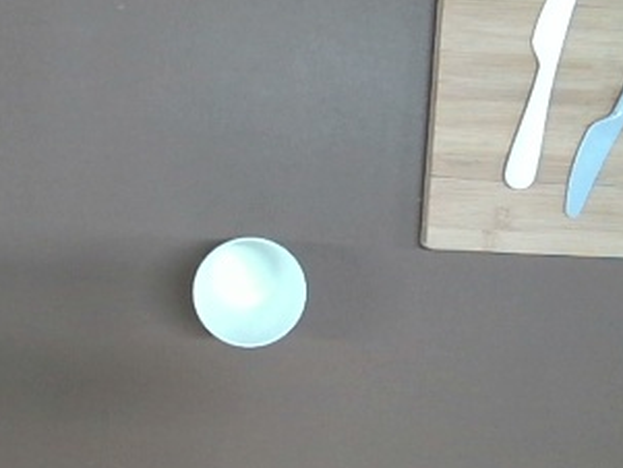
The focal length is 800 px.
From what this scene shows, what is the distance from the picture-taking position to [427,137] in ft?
2.06

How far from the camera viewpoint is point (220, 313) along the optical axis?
0.58 metres

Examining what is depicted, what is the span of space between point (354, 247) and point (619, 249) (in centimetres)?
20.3

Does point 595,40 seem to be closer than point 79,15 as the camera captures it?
No

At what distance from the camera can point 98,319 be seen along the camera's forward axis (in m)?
0.61

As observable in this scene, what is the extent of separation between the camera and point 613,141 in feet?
2.08

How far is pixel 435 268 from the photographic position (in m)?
0.64

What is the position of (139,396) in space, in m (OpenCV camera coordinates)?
(-0.136, 0.129, 0.622)

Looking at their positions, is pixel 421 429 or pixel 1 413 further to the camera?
pixel 421 429

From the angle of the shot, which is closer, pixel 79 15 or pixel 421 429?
pixel 79 15

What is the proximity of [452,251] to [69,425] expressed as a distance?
33.2cm

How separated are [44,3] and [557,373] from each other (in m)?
0.49

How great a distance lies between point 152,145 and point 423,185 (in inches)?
8.28

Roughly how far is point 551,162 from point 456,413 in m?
0.21

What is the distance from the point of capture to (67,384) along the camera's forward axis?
614 mm

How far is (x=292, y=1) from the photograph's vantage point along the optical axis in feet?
1.99

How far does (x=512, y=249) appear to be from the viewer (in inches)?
24.93

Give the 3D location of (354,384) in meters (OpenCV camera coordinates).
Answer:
(0.033, 0.119, 0.643)

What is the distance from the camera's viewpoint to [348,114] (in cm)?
62.0

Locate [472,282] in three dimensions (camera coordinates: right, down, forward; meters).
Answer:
(0.125, 0.038, 0.645)

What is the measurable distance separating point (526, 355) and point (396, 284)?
0.12 meters
